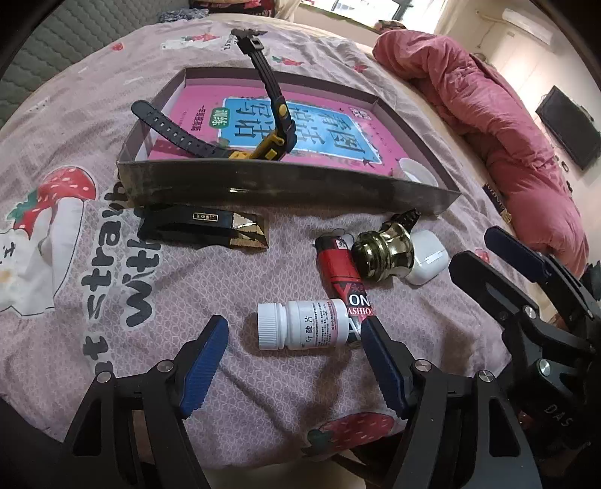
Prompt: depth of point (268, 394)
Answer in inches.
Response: 4.2 inches.

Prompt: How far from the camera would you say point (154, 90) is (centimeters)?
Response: 20.5 centimeters.

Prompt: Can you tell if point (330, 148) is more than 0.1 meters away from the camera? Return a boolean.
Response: True

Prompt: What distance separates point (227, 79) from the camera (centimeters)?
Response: 23.7 centimeters.

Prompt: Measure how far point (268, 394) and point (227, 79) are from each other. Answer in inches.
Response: 13.8 inches.

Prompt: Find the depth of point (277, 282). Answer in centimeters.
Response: 14.4 centimeters.

